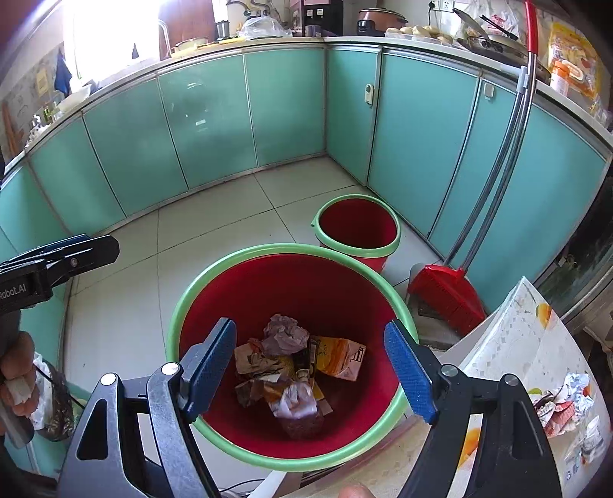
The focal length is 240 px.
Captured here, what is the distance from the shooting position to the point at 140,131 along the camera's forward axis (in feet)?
2.53

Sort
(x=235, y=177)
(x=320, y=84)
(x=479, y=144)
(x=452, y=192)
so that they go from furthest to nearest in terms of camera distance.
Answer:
(x=235, y=177), (x=320, y=84), (x=452, y=192), (x=479, y=144)

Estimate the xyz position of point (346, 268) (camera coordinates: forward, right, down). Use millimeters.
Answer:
(263, 45, 12)

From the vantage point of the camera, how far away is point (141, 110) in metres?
0.70

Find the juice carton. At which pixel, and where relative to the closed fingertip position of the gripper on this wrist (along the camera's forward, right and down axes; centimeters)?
(337,358), offset (17.5, 4.1, 10.2)

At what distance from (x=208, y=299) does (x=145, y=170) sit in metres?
1.09

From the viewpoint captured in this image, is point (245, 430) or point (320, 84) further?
point (320, 84)

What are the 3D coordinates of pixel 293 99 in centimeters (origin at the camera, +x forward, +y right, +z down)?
(102.8, -7.3, -82.2)

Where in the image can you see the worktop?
(513, 337)

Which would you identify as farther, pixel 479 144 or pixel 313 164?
pixel 313 164

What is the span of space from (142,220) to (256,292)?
1.17 m

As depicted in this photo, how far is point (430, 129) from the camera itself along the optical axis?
62.6 centimetres

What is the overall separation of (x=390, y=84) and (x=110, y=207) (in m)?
1.47

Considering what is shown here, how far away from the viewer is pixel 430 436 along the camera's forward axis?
44 millimetres

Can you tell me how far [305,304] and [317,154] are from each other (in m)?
1.25

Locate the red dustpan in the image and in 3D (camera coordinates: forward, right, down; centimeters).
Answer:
(448,295), at (60.3, 41.7, 11.0)

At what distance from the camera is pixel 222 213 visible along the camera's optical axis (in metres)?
1.06

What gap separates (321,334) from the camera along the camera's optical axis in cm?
37.5

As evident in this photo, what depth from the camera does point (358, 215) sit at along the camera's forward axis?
2.437 feet

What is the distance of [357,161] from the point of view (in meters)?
1.10
